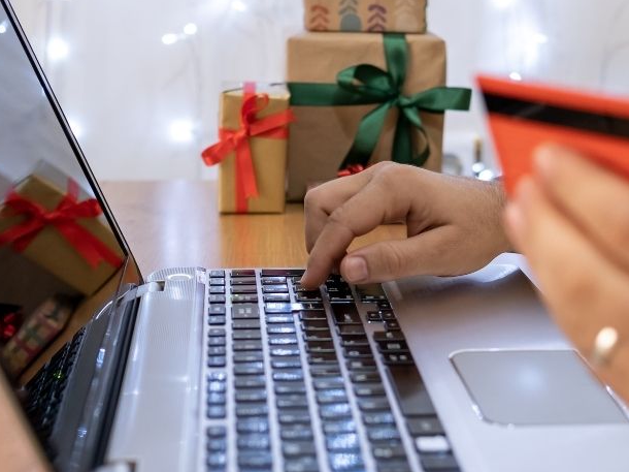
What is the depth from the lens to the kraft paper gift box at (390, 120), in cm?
124.1
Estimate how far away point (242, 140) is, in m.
1.19
